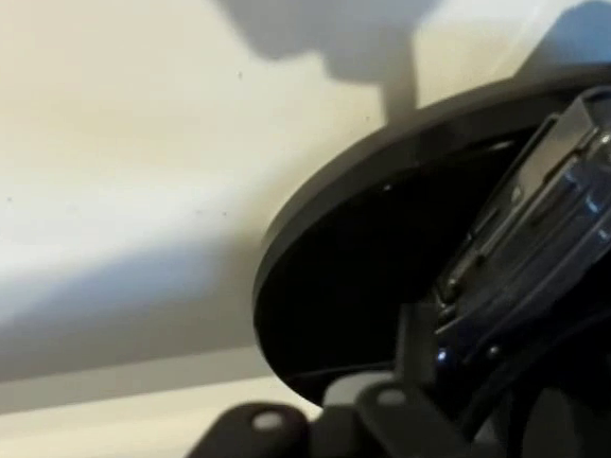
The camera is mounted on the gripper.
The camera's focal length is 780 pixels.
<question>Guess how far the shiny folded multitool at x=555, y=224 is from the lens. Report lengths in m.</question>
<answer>about 0.168 m</answer>
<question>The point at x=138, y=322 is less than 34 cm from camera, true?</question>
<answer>yes</answer>
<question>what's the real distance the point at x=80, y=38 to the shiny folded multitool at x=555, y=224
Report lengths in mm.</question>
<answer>about 111 mm</answer>
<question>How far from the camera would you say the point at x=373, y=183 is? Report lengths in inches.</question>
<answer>about 7.6 in</answer>
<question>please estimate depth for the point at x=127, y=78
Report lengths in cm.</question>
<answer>about 18.7 cm</answer>
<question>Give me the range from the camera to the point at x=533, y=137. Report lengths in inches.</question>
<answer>about 6.9 in</answer>
